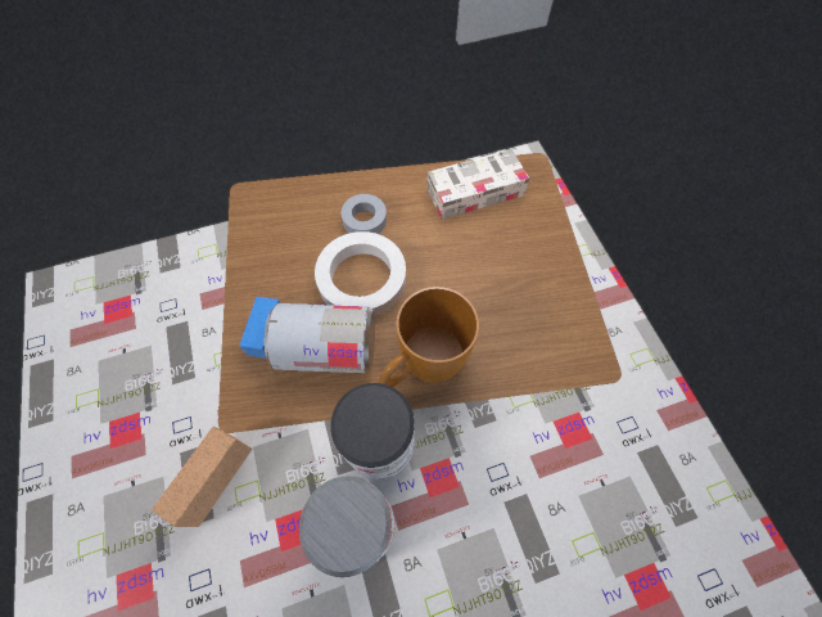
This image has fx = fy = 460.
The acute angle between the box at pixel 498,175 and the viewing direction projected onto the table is 71 degrees.
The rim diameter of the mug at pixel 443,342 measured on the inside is 7.9 cm.
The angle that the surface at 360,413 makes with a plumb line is 90 degrees.
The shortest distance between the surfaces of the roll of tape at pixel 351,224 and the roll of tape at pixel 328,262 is 0.6 cm.
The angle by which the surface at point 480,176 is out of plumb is 90 degrees.
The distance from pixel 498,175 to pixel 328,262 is 25.7 cm.
